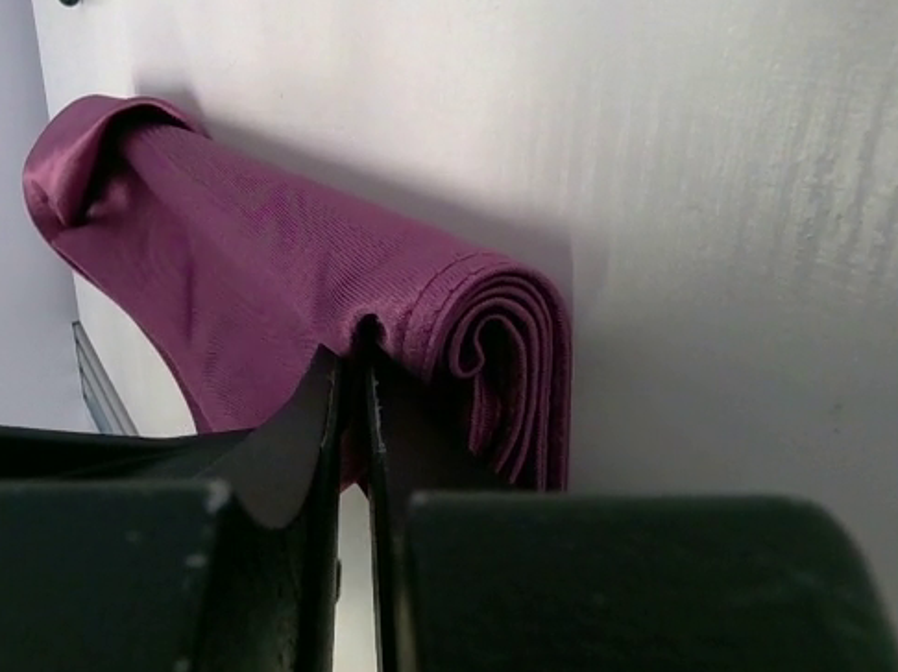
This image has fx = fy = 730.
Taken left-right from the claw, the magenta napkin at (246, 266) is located 1.0 in to the left.
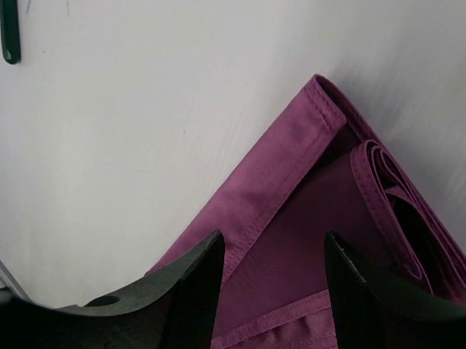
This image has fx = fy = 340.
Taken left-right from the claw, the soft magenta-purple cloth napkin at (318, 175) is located 0.8 in to the right.
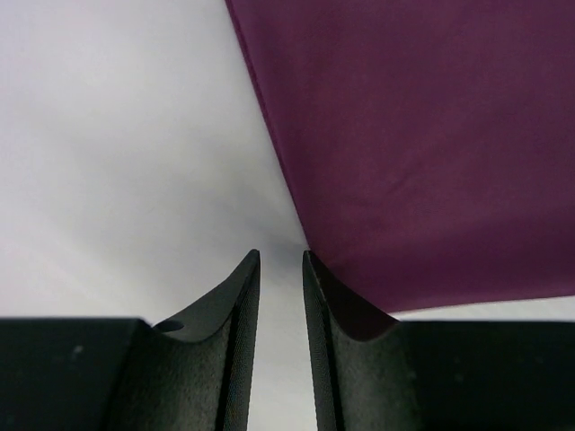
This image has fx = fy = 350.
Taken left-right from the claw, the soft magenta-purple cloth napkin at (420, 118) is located 2.0 in to the right.
